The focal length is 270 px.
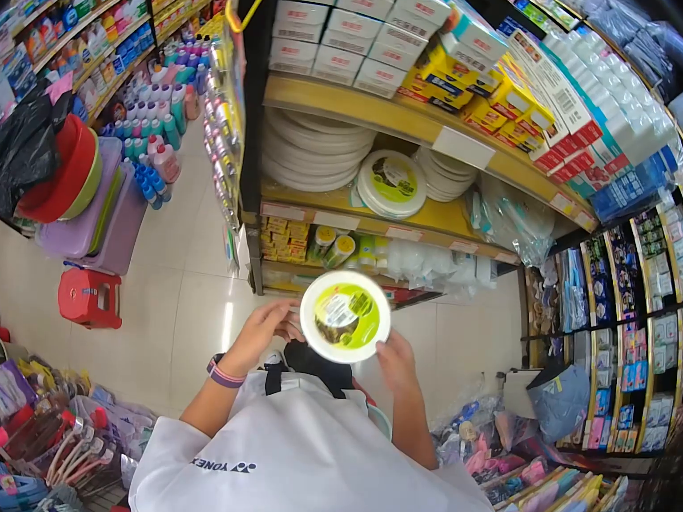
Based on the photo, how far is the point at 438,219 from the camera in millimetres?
630

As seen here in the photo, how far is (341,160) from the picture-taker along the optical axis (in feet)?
1.495

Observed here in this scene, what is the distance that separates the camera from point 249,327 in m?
0.379

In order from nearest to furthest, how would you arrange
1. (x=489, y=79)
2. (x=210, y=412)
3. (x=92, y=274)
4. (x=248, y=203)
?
(x=489, y=79), (x=210, y=412), (x=248, y=203), (x=92, y=274)

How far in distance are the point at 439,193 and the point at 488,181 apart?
0.129 m

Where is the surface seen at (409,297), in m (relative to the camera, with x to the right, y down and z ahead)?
(0.344, 0.208, 1.341)

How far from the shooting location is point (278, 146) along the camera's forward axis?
0.429m

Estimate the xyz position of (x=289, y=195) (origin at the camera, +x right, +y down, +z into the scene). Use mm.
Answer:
(-101, -120, 521)

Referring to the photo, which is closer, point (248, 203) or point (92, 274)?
point (248, 203)

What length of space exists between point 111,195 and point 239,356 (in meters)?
1.210

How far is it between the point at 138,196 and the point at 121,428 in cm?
127.3

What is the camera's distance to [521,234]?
480mm

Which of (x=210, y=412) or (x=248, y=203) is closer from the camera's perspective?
(x=210, y=412)

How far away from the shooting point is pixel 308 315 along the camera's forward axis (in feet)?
1.348

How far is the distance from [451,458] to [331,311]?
4.778 feet

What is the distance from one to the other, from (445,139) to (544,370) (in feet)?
5.366

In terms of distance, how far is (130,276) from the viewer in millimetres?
1252

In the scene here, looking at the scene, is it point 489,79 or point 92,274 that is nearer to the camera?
point 489,79

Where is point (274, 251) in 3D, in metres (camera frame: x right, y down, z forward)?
(-0.211, -0.013, 0.841)

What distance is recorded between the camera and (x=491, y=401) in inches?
61.21

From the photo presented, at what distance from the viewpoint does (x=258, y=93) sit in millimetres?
253

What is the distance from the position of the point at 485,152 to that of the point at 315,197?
327 mm

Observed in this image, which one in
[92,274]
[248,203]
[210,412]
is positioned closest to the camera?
[210,412]
